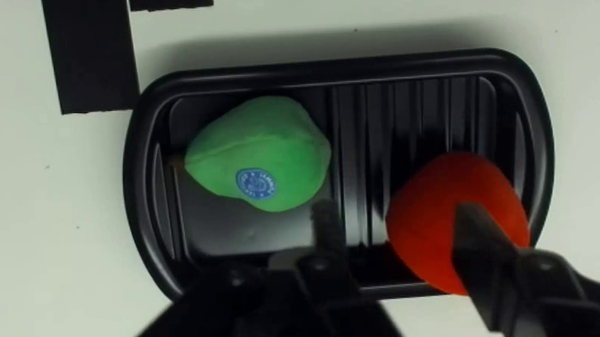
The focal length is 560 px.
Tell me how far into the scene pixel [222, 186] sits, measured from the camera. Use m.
0.310 meters

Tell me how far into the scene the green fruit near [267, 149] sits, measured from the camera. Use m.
0.289 meters

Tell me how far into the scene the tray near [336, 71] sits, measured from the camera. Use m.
0.316 meters

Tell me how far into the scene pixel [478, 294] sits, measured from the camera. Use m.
0.148 meters

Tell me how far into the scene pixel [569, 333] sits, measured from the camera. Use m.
0.096 meters

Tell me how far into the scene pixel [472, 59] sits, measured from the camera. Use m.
0.318 meters

